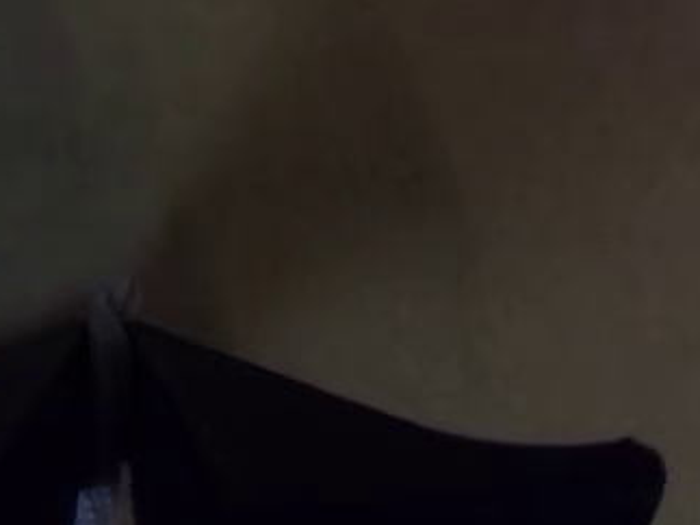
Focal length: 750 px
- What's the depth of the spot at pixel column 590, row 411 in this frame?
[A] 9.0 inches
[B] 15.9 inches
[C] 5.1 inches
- C
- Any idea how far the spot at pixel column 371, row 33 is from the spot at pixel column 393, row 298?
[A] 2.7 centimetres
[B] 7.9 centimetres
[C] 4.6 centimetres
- C
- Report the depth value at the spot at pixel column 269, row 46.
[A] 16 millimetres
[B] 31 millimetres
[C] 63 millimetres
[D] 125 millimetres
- D
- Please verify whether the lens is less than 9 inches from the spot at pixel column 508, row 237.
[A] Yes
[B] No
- A
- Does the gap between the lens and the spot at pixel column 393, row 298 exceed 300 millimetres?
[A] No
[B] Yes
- A
